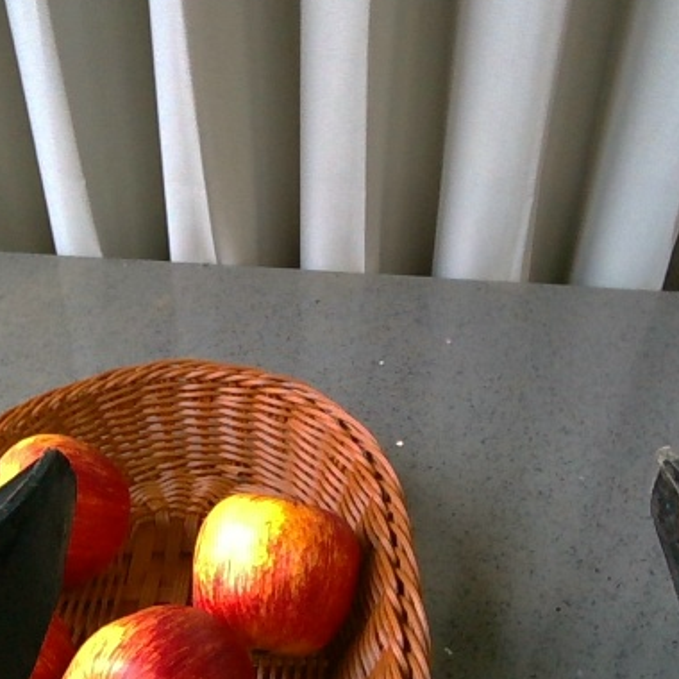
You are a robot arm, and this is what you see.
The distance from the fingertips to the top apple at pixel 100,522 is 265 millimetres.
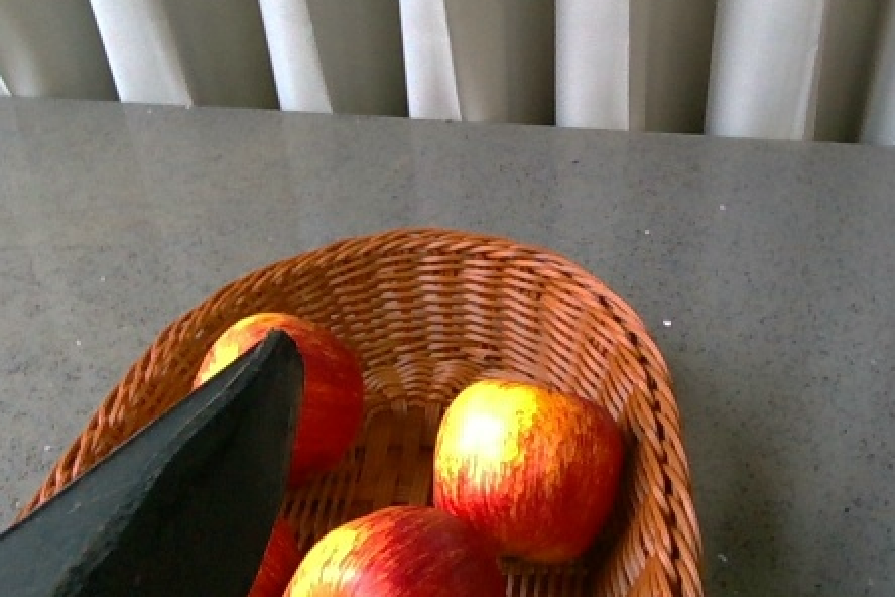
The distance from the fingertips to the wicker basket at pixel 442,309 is 338 millimetres.
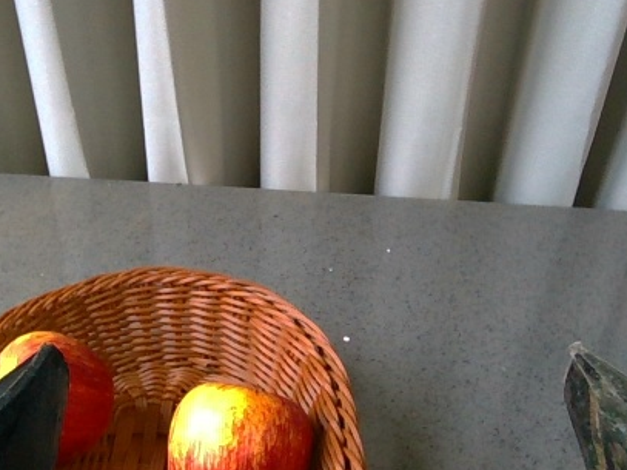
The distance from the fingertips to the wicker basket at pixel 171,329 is 338 millimetres.
